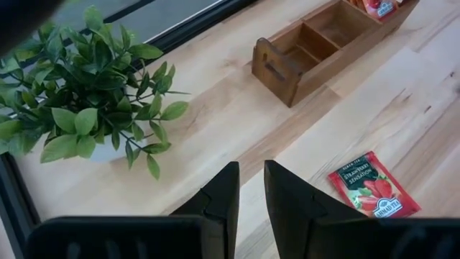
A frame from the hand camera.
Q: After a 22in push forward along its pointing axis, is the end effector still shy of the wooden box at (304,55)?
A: no
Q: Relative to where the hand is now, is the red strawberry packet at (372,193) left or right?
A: right
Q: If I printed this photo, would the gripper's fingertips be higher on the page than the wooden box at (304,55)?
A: no
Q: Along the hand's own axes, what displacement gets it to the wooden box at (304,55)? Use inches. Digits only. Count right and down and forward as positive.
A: [3.7, -1.8, 10.1]
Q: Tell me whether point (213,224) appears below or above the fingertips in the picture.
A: below
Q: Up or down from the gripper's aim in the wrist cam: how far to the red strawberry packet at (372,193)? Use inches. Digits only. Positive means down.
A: 3.7
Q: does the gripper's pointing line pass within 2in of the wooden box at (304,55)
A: no
